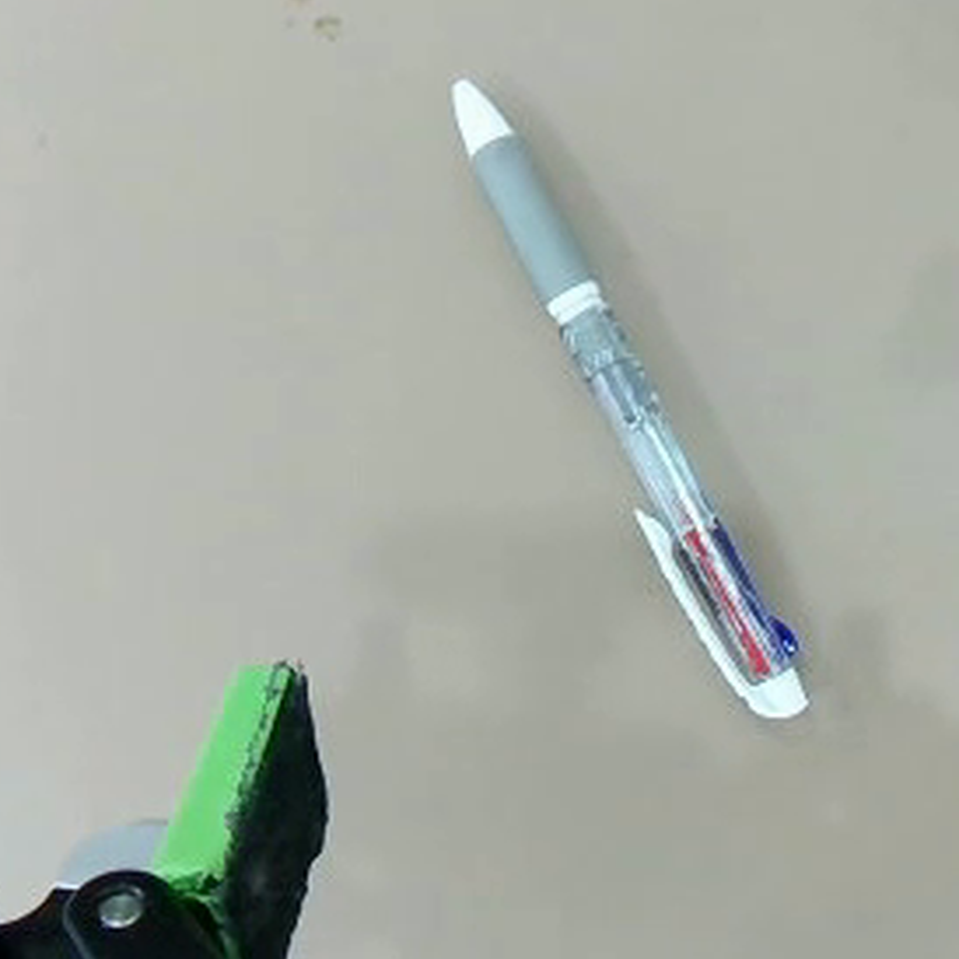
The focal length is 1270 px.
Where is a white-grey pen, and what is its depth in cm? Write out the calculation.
Pixel: (610, 397)
Opposite edges: (451, 101), (790, 717)
Size in the image = sqrt((790 - 451)^2 + (717 - 101)^2) = 703 px
True size ≈ 13.9 cm
Depth = focal length * true size / size in the image = 1270 * 13.9 / 703 = 25.1 cm
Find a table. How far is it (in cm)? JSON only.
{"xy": [22, 180], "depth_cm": 27.5}
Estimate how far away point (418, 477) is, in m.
0.254
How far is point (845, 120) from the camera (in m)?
0.250
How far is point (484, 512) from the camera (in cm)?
25.1
